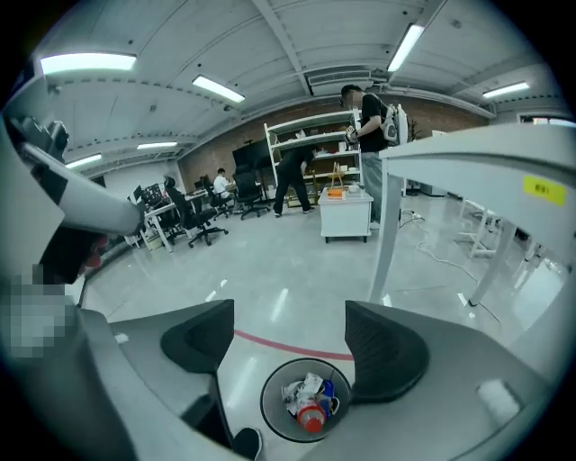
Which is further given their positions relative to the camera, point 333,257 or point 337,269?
point 333,257

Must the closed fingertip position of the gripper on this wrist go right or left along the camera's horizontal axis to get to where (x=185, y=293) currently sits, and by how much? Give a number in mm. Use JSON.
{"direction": "left", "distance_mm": 936}

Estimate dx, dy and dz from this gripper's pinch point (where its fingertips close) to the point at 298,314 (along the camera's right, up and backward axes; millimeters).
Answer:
(64, -421, -629)

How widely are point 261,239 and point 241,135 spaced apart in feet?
11.90

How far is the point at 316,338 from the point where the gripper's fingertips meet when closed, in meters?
0.69

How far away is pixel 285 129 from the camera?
2875mm

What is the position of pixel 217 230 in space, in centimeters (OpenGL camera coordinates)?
(-123.8, 5.2, -221.9)

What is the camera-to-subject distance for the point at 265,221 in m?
2.47

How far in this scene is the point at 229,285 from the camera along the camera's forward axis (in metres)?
1.06

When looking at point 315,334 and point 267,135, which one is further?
point 267,135

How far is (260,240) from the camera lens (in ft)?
5.70

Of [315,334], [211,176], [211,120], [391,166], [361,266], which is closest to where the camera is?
[391,166]

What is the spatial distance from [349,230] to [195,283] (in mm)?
1577

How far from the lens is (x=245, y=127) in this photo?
3.33 meters

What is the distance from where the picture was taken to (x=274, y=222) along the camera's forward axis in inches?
89.74

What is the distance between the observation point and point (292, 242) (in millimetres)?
1539

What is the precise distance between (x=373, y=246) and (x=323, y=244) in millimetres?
485

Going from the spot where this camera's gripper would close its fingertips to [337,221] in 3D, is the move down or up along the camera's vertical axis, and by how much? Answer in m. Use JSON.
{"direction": "up", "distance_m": 0.166}

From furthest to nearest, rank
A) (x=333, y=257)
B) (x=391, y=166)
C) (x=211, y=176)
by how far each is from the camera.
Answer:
1. (x=211, y=176)
2. (x=333, y=257)
3. (x=391, y=166)

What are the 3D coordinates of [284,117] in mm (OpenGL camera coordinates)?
(-101, 3060, -2956)

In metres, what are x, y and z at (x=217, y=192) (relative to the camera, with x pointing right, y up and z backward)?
(-1.856, 1.087, -3.246)

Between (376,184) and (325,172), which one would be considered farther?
(325,172)

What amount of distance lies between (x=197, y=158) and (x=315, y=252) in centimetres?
559.4

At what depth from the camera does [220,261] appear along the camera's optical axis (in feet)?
4.71

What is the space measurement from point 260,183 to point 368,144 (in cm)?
302.2

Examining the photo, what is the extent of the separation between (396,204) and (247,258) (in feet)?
4.40

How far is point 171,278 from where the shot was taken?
4.136ft
